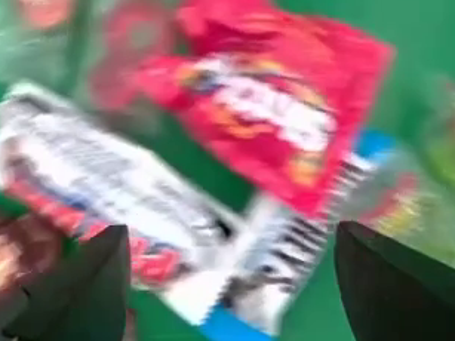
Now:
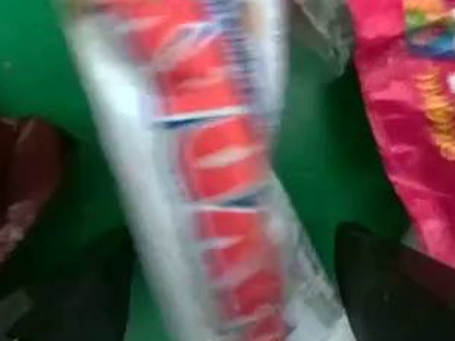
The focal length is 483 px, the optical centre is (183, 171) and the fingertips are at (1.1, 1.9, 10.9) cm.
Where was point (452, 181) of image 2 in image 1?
[260, 149]
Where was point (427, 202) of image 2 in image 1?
[257, 165]
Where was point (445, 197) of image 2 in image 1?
[263, 159]
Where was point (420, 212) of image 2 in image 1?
[257, 173]
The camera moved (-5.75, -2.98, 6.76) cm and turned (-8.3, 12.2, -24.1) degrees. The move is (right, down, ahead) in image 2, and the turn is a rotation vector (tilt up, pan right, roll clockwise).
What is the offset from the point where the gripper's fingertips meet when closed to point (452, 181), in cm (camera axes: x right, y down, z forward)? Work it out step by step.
Same point in image 1: (260, 149)
Lens distortion: small
Without the rotation = (260, 149) rotated by (8.3, -12.2, 24.1) degrees = (177, 93)
Shift in x = 177 − 452 = -275 px
Pixels from centre = 177 − 183 = -6 px
Depth = (focal length × move right − pixels from centre × move ahead) ÷ shift = (483 × (-5.75) − (-6) × 6.76) ÷ (-275) = (-2777.25 − (-40.56)) ÷ (-275) = -2736.69 ÷ (-275) = 10.0 cm
Right of the camera = (x − centre x) × depth ÷ focal length = (452 − 183) × 10.0 ÷ 483 = 5.6 cm
Down from the camera = (y − centre y) × depth ÷ focal length = (181 − 171) × 10.0 ÷ 483 = 0.2 cm
From the fingertips = (right, down, depth) − fingertips = (5.6, 0.2, 10.0) − (1.1, 1.9, 10.9) = (4.5, -1.7, -0.9) cm
Between the fingers? no
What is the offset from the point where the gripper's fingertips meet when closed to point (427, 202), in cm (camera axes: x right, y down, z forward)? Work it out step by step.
Same point in image 1: (257, 165)
Lens distortion: small
Without the rotation = (257, 165) rotated by (8.3, -12.2, 24.1) degrees = (167, 106)
Shift in x = 167 − 427 = -260 px
Pixels from centre = 167 − 183 = -16 px
Depth = (focal length × move right − pixels from centre × move ahead) ÷ shift = (483 × (-5.75) − (-16) × 6.76) ÷ (-260) = (-2777.25 − (-108.16)) ÷ (-260) = -2669.09 ÷ (-260) = 10.3 cm
Right of the camera = (x − centre x) × depth ÷ focal length = (427 − 183) × 10.3 ÷ 483 = 5.2 cm
Down from the camera = (y − centre y) × depth ÷ focal length = (202 − 171) × 10.3 ÷ 483 = 0.7 cm
From the fingertips = (right, down, depth) − fingertips = (5.2, 0.7, 10.3) − (1.1, 1.9, 10.9) = (4.1, -1.2, -0.6) cm
Between the fingers? maybe
